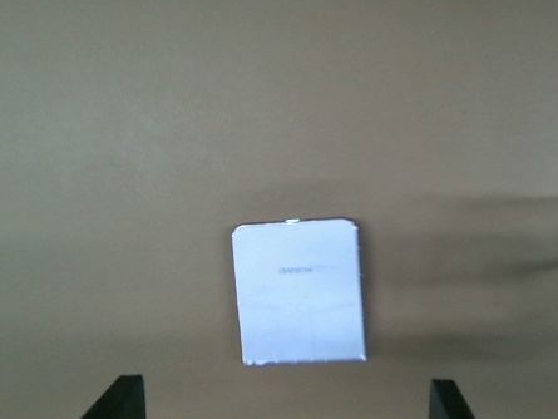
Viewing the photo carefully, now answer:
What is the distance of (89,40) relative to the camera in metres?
0.311

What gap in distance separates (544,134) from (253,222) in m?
0.184

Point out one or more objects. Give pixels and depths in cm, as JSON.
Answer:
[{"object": "phone", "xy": [299, 291], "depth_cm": 29.7}]

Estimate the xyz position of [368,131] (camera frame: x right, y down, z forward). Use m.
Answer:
(0.054, -0.048, 0.292)

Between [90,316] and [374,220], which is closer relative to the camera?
[374,220]

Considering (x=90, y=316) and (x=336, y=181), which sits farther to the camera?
(x=90, y=316)

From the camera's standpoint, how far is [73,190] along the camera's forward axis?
1.043 ft

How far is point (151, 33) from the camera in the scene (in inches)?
12.04

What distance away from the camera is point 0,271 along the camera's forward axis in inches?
12.89

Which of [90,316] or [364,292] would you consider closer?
[364,292]

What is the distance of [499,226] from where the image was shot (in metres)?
0.284

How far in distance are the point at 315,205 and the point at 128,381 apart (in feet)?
0.576

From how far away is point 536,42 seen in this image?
27.6cm

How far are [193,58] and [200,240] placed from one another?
11.2 centimetres

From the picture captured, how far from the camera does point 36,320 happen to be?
326 mm

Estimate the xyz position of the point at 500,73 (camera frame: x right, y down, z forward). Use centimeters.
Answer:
(13.3, -8.2, 27.9)

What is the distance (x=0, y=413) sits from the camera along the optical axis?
333mm

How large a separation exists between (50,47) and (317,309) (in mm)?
232
